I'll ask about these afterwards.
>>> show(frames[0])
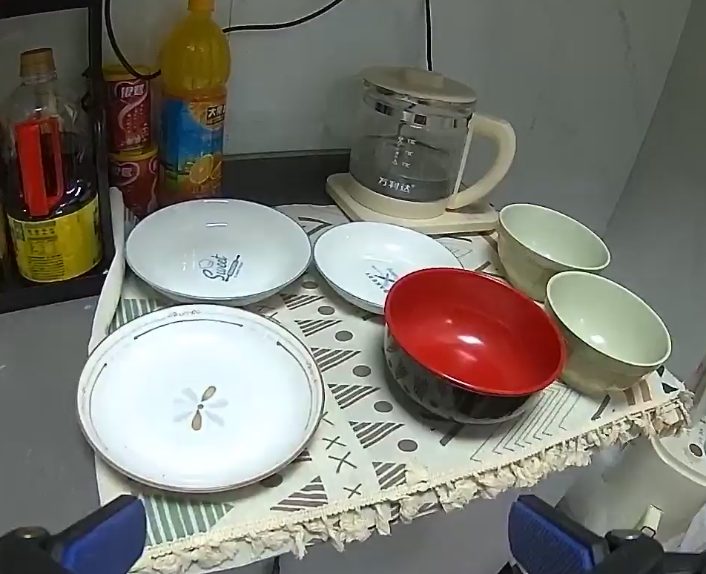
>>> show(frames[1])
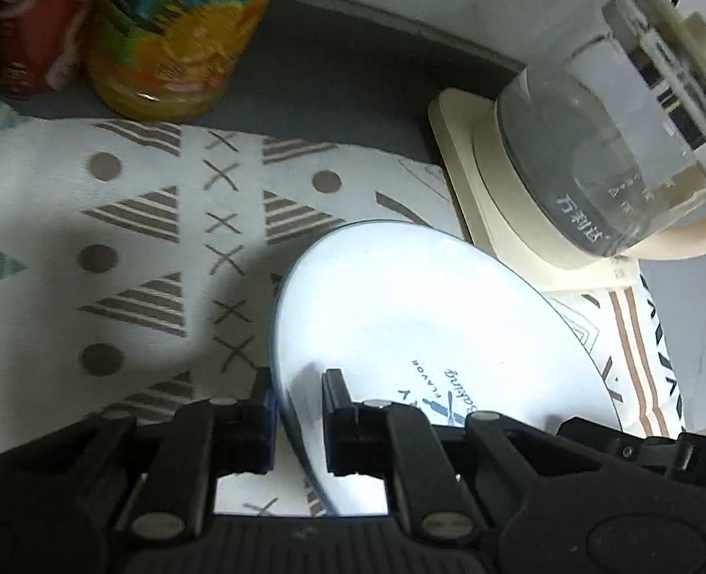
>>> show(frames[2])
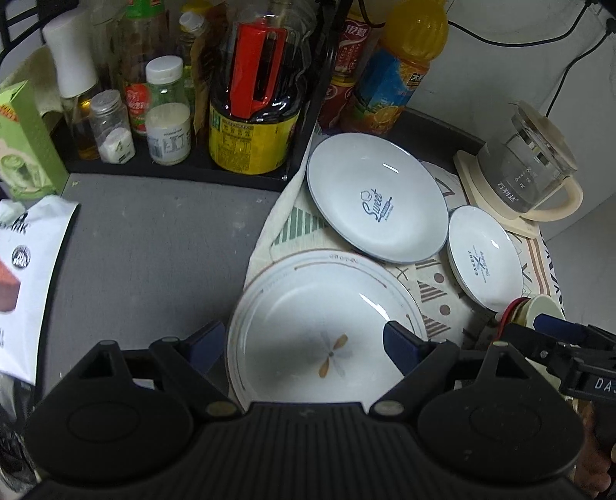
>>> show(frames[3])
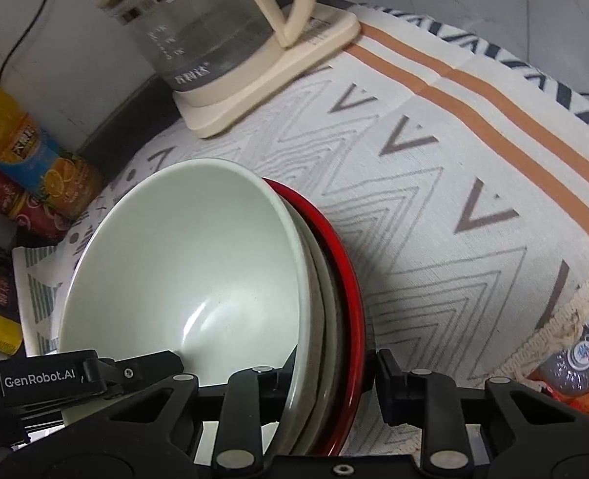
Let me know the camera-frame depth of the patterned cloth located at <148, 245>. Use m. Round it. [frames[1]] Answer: Looks like 0.22 meters.
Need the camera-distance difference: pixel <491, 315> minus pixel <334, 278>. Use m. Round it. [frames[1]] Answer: Around 0.04 meters, I think.
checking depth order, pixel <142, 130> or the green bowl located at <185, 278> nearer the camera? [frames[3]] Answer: The green bowl located at <185, 278> is closest.
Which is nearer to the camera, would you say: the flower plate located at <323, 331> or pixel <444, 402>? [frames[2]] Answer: Pretty sure it's pixel <444, 402>.
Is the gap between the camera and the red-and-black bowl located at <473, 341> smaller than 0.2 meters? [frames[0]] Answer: Nope.
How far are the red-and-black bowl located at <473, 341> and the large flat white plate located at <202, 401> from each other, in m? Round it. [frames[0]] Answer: About 0.27 meters, straight-line.
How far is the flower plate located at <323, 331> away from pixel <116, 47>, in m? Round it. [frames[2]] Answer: About 0.43 meters apart.
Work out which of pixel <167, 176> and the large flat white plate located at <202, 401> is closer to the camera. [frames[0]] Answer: The large flat white plate located at <202, 401>, by the look of it.
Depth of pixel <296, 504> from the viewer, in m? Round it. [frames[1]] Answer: Pixel <296, 504> sits about 0.21 meters away.
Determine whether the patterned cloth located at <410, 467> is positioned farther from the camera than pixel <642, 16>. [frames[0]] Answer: Nope.
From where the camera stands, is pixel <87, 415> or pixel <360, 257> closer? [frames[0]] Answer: Pixel <87, 415> sits closer.
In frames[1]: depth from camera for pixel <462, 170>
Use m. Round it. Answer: 0.33 meters.
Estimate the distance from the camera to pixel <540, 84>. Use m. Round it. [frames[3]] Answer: Its depth is about 0.24 meters.
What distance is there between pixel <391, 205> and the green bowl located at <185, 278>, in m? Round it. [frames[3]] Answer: I'd say 0.15 meters.
